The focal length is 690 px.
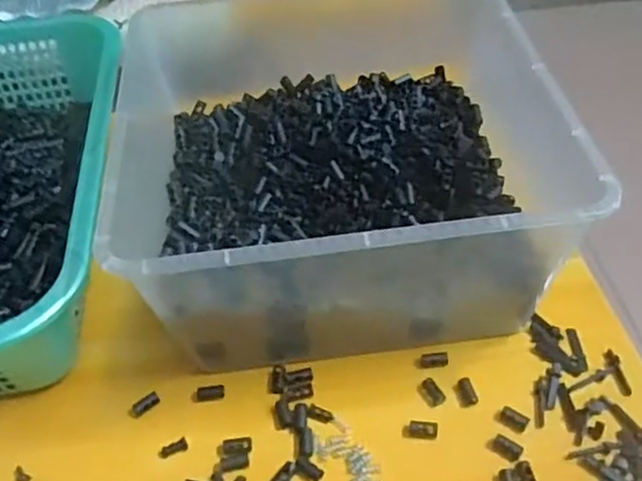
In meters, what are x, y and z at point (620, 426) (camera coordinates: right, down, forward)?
(0.192, 0.119, 0.440)

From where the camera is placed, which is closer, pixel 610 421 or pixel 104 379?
pixel 610 421

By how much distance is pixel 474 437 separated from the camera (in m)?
0.442

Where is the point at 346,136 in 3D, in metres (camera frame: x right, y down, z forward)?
(0.021, -0.086, 0.572)

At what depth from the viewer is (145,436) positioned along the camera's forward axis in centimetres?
46.0

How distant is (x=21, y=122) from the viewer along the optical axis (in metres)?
0.681

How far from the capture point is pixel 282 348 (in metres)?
0.491

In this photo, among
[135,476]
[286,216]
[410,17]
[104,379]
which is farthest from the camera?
[410,17]

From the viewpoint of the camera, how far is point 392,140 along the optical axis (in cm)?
56.4

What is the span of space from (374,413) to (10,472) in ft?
0.771

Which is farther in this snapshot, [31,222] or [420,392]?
[31,222]

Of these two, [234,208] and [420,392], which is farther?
[234,208]

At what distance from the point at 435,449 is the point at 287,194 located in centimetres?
22.6

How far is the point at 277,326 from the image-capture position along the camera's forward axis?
0.496 m

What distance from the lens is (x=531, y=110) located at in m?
0.488

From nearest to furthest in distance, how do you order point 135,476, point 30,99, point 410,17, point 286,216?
point 135,476 < point 286,216 < point 30,99 < point 410,17

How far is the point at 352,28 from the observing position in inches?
32.93

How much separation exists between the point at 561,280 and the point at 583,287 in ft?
0.054

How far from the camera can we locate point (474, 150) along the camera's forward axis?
1.799 ft

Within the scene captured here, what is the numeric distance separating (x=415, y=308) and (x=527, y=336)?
8.3 centimetres

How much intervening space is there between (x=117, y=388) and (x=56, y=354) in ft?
0.156

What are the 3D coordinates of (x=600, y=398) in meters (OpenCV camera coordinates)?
(0.185, 0.105, 0.455)

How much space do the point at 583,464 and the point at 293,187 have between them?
0.290m
